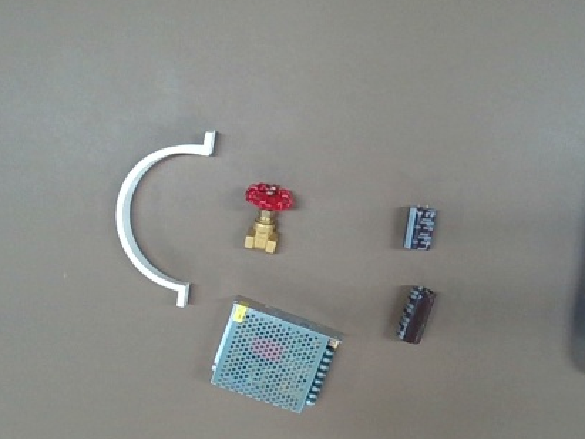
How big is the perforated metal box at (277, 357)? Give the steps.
True size ≈ 12.7 cm
Opposite edges: (222, 338), (326, 375)
Size in pixels = √((326 − 222)² + (375 − 338)²) = 110 px
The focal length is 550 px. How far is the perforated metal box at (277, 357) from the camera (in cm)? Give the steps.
Distance = focal length × true size ÷ size in pixels = 550 × 12.7 ÷ 110 = 63.5 cm
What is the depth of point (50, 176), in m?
0.627
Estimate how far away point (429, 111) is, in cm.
61.3
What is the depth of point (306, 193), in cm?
63.0
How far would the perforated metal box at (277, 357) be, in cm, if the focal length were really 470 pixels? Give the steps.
Distance = focal length × true size ÷ size in pixels = 470 × 12.7 ÷ 110 = 54.3 cm
